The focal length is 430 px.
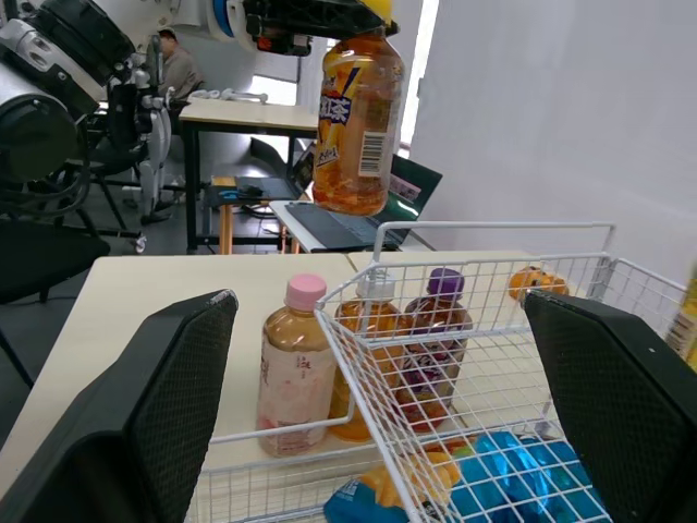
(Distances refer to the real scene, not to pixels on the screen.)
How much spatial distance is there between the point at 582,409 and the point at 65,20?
340 mm

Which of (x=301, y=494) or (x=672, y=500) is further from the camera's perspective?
(x=301, y=494)

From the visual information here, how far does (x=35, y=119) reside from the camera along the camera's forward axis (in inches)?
10.43

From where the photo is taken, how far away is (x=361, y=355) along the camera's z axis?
0.793ft

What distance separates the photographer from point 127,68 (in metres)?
0.31

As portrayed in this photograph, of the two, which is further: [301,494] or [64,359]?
[64,359]

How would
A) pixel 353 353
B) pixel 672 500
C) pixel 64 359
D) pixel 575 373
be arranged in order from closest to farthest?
pixel 672 500 < pixel 575 373 < pixel 353 353 < pixel 64 359

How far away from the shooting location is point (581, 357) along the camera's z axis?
0.262ft

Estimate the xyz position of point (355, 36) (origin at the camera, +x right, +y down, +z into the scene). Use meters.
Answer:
(0.003, -0.141, 0.262)

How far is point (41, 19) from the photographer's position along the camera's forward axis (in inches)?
10.18

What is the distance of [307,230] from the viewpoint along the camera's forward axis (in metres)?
1.19

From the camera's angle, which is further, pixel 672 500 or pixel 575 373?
pixel 575 373

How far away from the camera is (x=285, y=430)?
0.29 m

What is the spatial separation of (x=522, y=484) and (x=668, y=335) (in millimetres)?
109

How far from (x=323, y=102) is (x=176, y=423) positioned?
240mm

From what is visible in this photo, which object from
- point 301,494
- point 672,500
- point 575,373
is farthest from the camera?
point 301,494

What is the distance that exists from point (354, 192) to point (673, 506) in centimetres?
24.6

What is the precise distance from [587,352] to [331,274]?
61.5cm

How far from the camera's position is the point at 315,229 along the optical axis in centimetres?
120.7

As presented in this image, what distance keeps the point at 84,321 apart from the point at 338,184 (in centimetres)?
39.1

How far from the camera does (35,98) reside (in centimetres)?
26.4

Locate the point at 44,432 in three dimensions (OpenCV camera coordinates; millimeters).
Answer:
(-258, 141, 356)

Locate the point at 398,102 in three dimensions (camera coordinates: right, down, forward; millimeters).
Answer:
(31, -104, 274)
